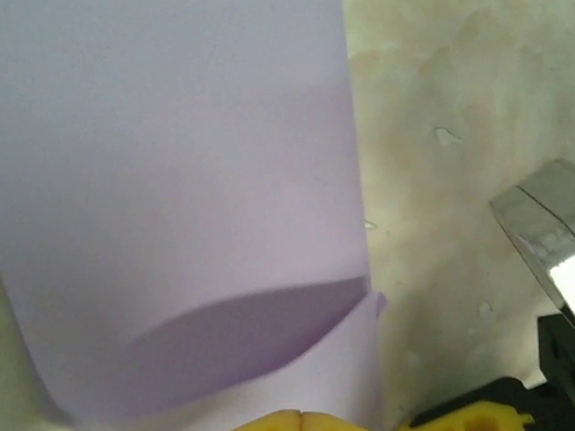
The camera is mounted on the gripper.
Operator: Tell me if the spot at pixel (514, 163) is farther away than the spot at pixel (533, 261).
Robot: yes
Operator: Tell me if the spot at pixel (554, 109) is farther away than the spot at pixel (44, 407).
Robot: yes
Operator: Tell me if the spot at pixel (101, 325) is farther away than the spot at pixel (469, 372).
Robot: no
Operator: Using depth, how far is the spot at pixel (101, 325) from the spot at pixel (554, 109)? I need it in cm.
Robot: Roughly 21.8 cm in a straight line.
